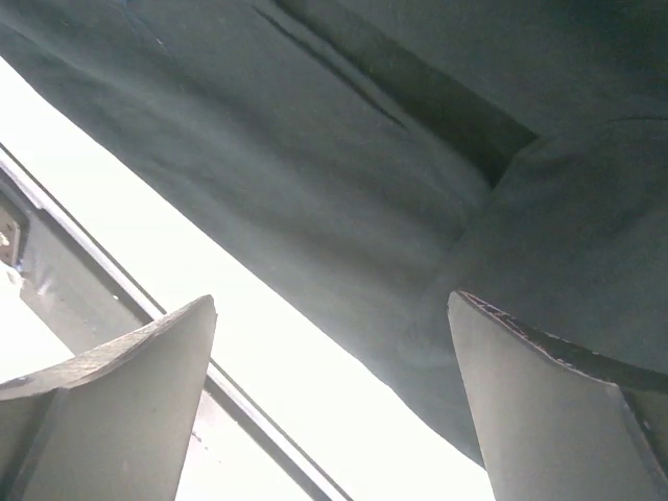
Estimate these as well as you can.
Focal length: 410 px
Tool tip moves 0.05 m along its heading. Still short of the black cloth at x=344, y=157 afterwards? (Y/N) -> Y.
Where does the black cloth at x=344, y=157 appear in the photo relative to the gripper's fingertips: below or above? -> Above.
